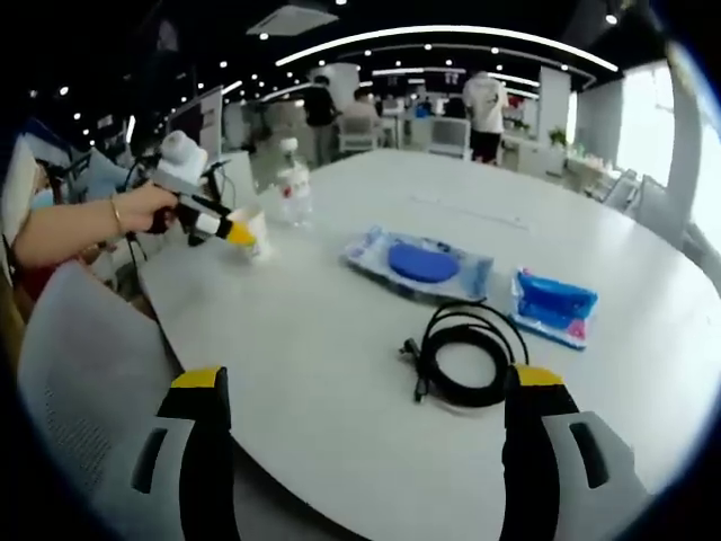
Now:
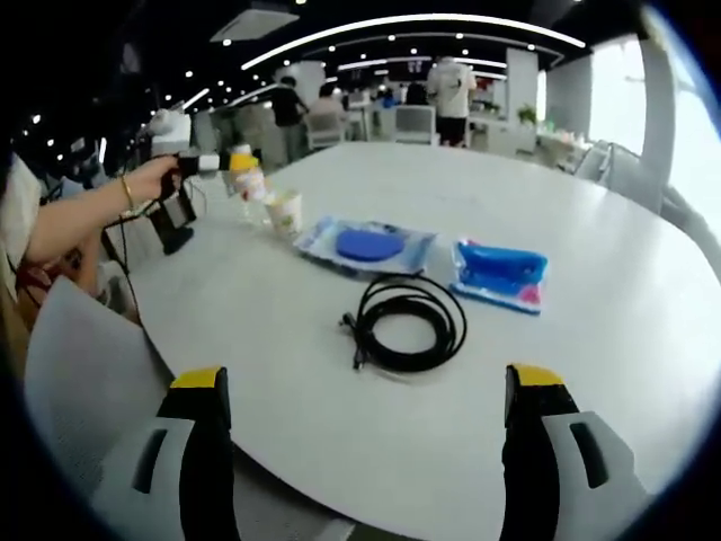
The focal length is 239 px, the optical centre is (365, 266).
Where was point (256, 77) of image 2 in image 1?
[290, 74]
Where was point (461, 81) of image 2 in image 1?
[498, 96]
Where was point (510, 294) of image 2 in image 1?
[561, 328]
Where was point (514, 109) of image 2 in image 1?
[545, 130]
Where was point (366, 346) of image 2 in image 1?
[430, 378]
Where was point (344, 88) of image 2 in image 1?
[376, 93]
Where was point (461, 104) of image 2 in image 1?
[496, 120]
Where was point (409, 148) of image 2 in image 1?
[445, 161]
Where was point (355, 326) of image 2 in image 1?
[419, 355]
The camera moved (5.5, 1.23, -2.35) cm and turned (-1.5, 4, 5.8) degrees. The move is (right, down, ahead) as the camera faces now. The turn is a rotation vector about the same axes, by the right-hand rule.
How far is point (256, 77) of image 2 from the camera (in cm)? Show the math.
In image 1: (290, 74)
Lens distortion: too large to triangulate
Depth ≈ 323.7 cm
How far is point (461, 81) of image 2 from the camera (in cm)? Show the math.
In image 1: (498, 96)
Lens distortion: too large to triangulate
Depth ≈ 184.6 cm
